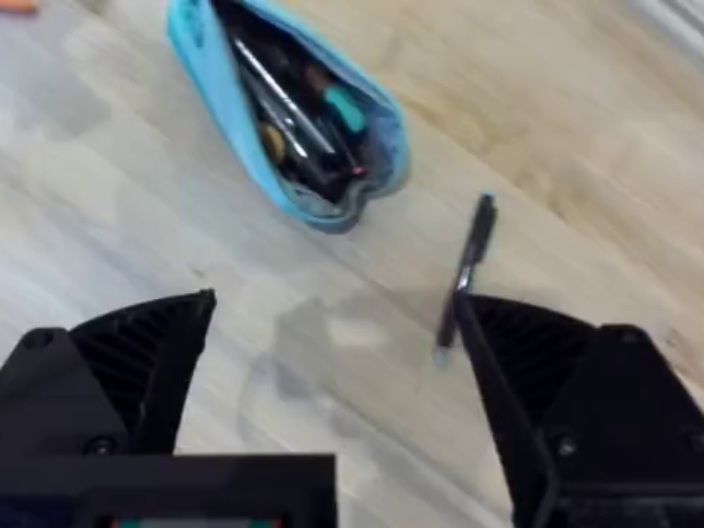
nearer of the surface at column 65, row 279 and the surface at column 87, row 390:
surface at column 87, row 390
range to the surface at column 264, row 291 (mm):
439
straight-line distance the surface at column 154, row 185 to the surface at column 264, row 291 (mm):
127
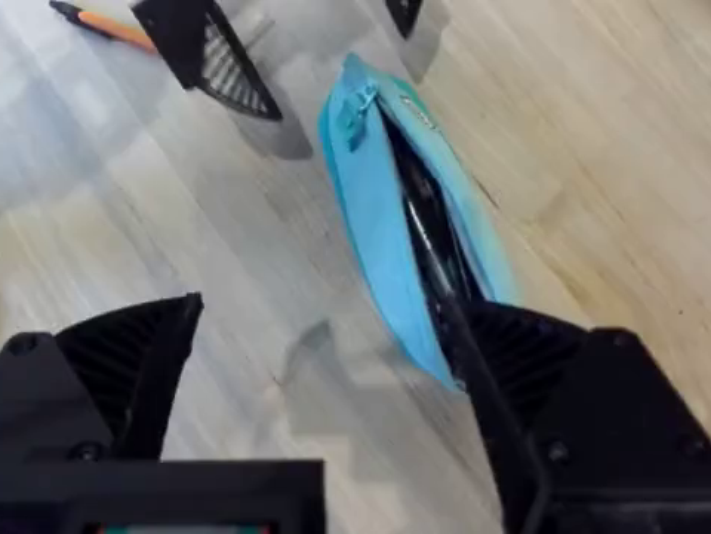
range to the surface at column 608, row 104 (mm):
407
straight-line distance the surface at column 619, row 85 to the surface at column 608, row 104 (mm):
17
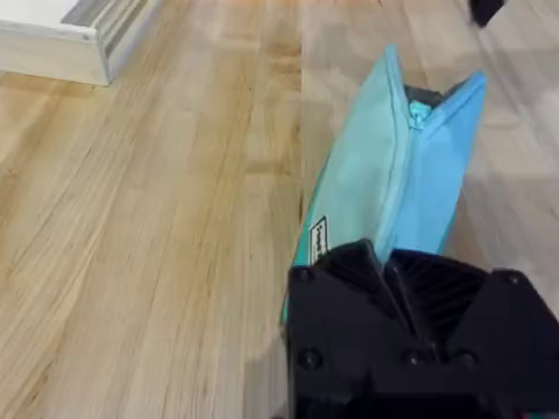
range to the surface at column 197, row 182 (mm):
333
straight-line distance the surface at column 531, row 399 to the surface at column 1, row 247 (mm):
305
